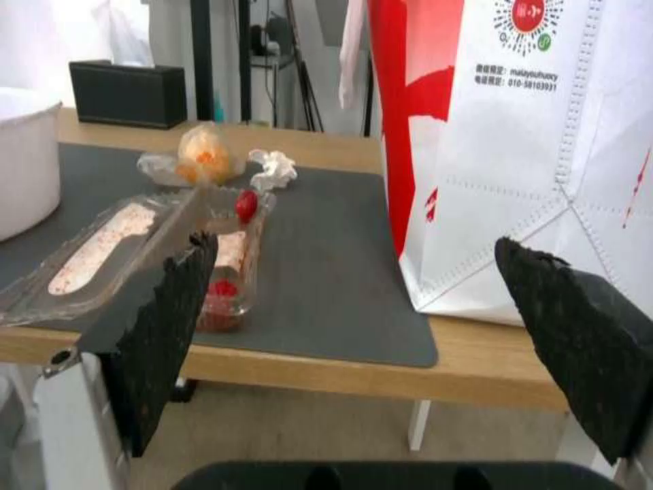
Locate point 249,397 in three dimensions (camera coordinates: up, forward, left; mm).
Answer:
(-406, 1182, 286)

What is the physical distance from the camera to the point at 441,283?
29.8cm

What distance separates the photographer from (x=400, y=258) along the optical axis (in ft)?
1.081

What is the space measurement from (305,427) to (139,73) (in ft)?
3.015

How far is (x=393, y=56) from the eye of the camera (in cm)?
29.4

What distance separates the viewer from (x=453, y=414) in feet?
4.097

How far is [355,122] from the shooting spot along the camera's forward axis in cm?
289.7

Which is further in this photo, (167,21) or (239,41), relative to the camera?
(239,41)

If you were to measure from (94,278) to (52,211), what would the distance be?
0.167 metres

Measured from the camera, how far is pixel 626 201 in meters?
0.250

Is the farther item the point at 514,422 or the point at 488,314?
the point at 514,422

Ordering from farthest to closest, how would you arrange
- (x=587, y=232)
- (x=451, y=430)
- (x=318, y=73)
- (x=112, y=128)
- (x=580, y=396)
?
(x=318, y=73)
(x=451, y=430)
(x=112, y=128)
(x=587, y=232)
(x=580, y=396)

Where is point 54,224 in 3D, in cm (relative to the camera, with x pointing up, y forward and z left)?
(1.9, 38.2, 32.1)

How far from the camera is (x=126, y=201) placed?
419 mm

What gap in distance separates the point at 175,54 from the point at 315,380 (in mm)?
939

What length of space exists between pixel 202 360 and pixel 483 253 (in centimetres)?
24.3

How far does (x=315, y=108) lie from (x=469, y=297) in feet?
8.836

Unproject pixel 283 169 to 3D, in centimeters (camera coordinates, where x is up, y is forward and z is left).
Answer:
(8.8, 50.7, 7.0)

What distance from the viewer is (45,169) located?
376mm

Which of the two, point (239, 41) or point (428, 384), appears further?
point (239, 41)

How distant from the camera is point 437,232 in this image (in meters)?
0.288

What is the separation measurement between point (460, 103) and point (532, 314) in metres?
0.193

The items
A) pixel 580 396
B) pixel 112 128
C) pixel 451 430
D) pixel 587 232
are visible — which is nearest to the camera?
pixel 580 396
